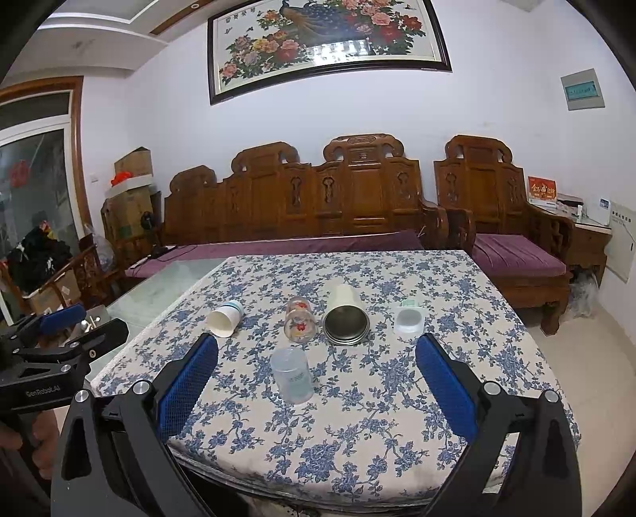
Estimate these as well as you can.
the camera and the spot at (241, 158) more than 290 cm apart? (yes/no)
No.
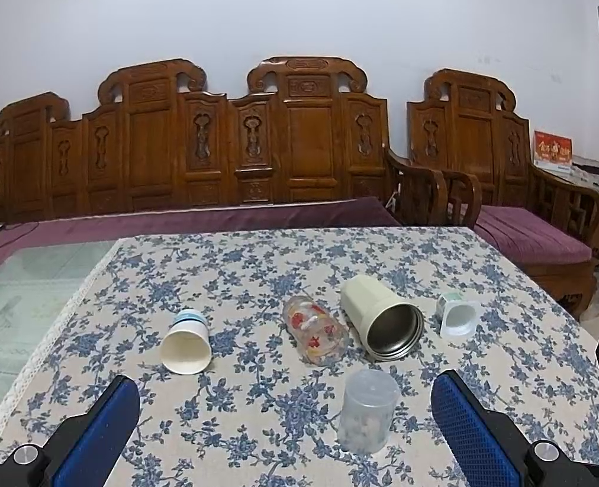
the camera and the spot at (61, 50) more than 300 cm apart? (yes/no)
No.
